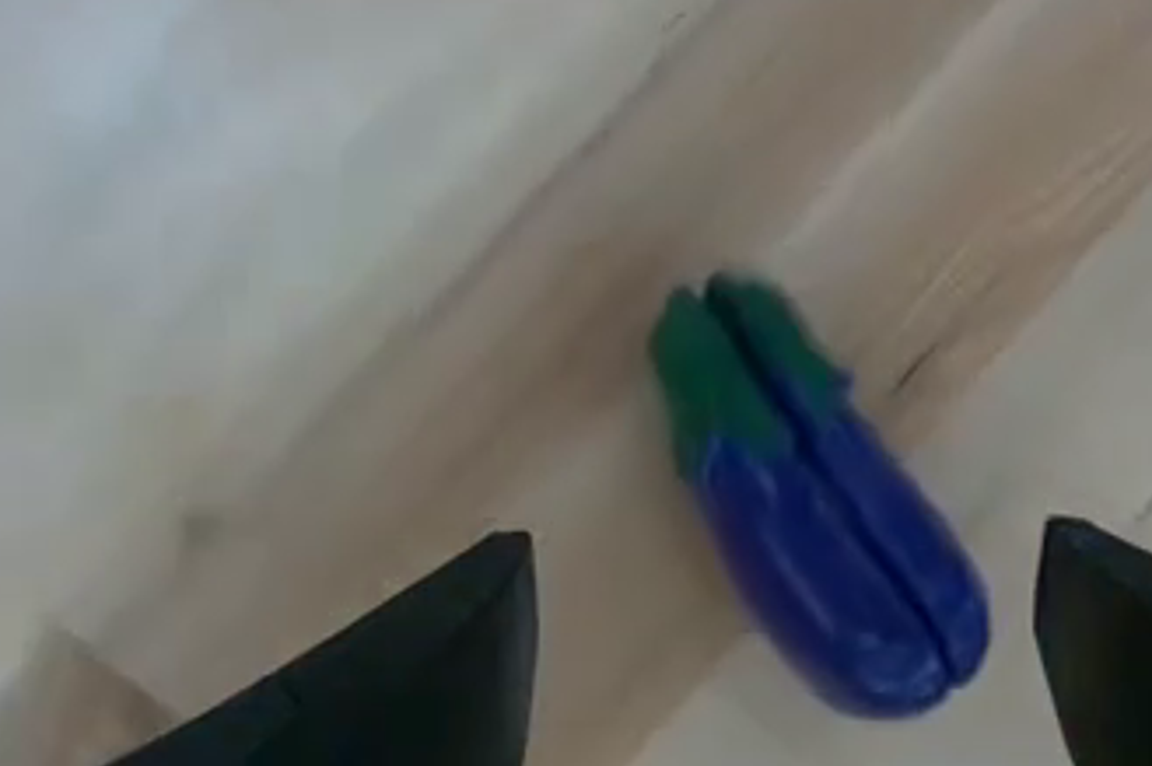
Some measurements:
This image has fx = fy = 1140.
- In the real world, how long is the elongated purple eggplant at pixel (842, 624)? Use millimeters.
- around 67 millimeters
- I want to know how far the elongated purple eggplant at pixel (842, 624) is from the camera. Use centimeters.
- around 17 centimeters
